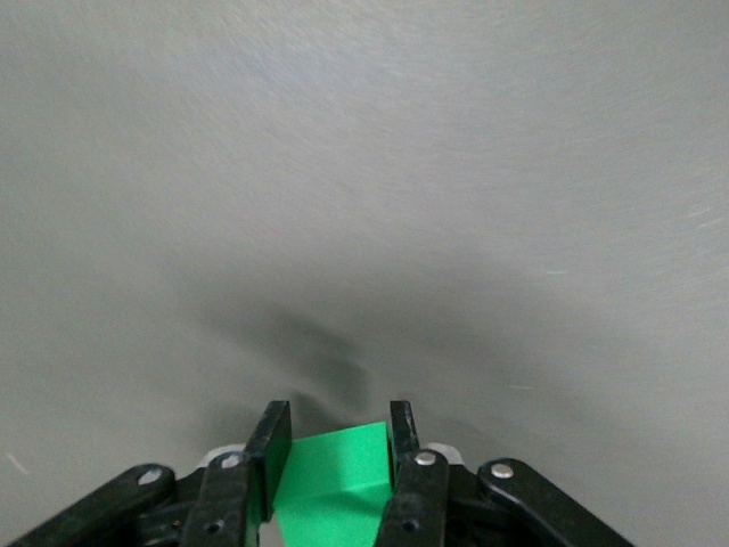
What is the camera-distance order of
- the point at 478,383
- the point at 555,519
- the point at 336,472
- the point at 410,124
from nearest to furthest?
the point at 555,519 → the point at 336,472 → the point at 410,124 → the point at 478,383

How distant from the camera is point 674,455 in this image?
176 mm

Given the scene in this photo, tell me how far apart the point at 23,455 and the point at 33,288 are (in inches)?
2.93

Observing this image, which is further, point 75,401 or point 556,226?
point 75,401

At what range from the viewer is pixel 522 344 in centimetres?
16.7

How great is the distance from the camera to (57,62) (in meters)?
0.149

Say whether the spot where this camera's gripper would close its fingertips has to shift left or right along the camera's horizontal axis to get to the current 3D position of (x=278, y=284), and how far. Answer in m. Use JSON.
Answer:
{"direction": "left", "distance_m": 0.023}

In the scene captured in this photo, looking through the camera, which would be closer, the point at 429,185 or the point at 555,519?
the point at 555,519

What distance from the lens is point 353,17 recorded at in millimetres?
143

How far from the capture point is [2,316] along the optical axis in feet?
0.560

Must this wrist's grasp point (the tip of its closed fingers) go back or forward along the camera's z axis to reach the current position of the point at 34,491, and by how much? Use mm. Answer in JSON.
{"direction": "forward", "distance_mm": 24}

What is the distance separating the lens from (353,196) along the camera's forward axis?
15.7 centimetres

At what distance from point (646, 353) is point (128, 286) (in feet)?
0.652

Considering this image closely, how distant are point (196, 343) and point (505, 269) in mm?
120

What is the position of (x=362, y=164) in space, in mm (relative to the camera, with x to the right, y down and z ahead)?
(-2, -40, 154)

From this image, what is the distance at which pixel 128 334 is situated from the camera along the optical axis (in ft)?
0.560

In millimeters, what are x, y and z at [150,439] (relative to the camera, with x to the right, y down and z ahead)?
(-90, 66, 181)

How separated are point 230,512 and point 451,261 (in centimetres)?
10.7

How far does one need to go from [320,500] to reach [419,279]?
0.263ft

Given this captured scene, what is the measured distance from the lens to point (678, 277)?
16.0 cm

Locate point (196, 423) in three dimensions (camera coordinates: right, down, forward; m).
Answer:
(-0.070, 0.059, 0.178)

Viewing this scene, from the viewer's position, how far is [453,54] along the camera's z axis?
0.145 m

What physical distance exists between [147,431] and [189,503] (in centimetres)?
8.8

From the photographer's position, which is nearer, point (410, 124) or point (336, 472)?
point (336, 472)

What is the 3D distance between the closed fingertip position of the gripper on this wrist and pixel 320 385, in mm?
24

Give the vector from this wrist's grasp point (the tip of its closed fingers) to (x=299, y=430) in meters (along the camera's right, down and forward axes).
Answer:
(-0.018, -0.001, 0.014)

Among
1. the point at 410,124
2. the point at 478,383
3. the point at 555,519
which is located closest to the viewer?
the point at 555,519
